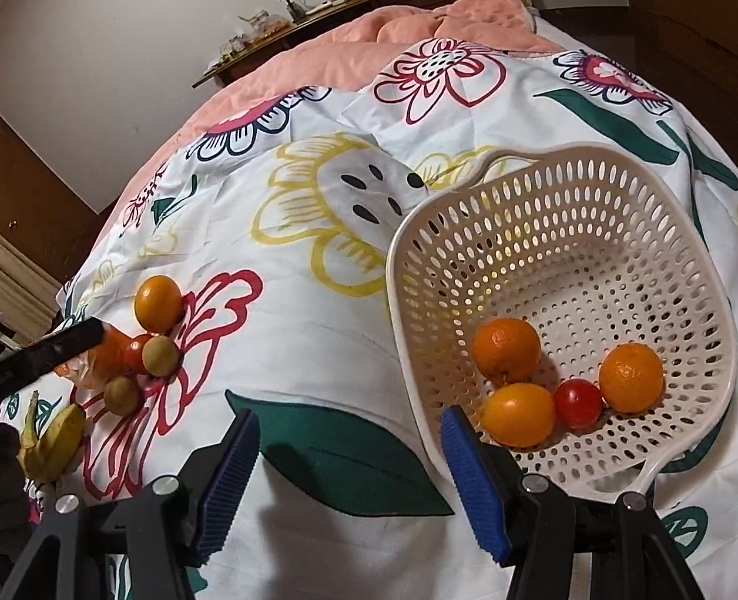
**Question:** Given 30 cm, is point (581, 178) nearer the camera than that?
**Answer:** yep

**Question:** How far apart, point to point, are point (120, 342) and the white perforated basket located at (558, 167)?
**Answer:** 30 cm

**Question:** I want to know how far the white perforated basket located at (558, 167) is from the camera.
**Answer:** 18 cm

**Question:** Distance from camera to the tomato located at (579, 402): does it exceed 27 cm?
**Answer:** nope

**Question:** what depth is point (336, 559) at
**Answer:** 10 cm

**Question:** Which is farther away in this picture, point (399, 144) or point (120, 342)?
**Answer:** point (399, 144)

